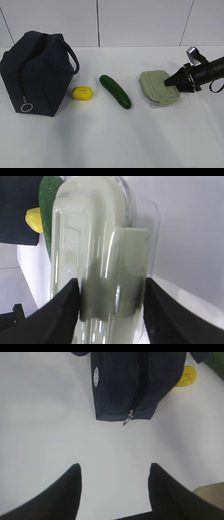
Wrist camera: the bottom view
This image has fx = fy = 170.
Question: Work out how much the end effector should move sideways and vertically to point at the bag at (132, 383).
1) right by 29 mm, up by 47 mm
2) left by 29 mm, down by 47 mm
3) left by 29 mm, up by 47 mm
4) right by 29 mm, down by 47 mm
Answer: 1

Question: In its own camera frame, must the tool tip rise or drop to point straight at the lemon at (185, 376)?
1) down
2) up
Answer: 2

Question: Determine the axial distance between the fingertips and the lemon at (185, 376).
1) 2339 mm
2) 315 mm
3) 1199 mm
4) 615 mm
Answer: 2

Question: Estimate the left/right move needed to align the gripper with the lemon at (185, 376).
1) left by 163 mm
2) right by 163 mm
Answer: 2

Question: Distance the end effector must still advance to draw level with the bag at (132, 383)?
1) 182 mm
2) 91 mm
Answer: 1

